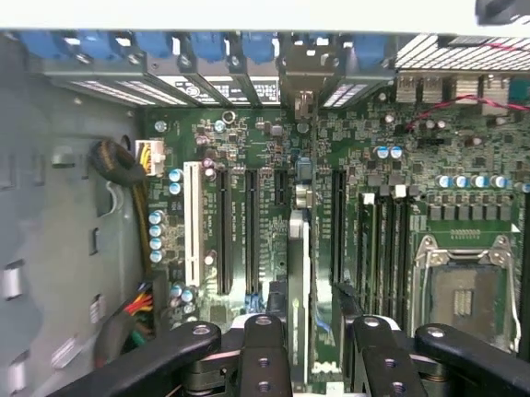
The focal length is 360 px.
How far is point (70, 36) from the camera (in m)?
0.139
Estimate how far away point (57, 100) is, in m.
0.167
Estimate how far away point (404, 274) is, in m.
0.265
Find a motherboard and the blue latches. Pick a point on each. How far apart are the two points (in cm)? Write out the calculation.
Motherboard: pixel (443, 147), depth ≈ 26.2 cm
Blue latches: pixel (156, 46), depth ≈ 13.6 cm
Offset across the image ≈ 16.2 cm
Depth offset = 26.2 - 13.6 = 12.6 cm
Distance = √(offset across the image² + depth offset²) = √(16.2² + 12.6²) = 20.5 cm
